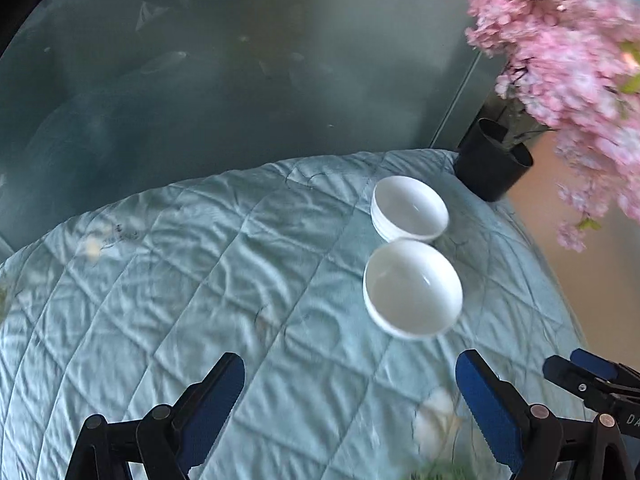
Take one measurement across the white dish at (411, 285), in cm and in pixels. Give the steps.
Physical size ≈ 10.3 cm
Opposite edges: (412, 240), (412, 338)
Size in pixels = 338 − 240 = 98 px
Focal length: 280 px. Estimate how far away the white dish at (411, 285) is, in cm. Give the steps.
Depth = focal length × physical size / size in pixels = 280 × 10.3 / 98 = 29.4 cm
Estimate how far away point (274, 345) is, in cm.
25.4
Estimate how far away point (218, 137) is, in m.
0.386
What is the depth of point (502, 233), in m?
0.396
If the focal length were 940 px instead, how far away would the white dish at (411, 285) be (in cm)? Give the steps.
Depth = focal length × physical size / size in pixels = 940 × 10.3 / 98 = 98.8 cm
